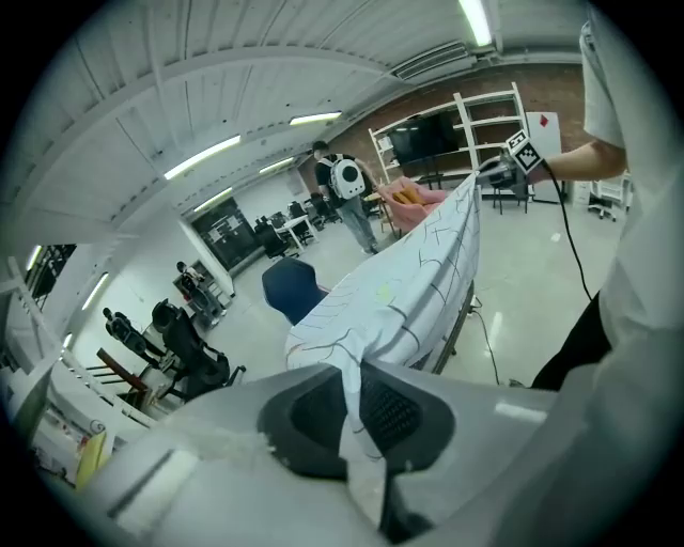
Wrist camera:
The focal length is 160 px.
Q1. What's the depth to the spot at 456,362 (m)?
A1. 0.89

Q2. Camera distance of the spot at 408,144 (m)?
A2. 2.41

Q3. Please tell me the depth of the spot at 265,337 as seen from the camera. Report lengths in m.
A3. 1.88

Q4. Depth to the spot at 459,362, please. Report lengths in m.
A4. 0.88

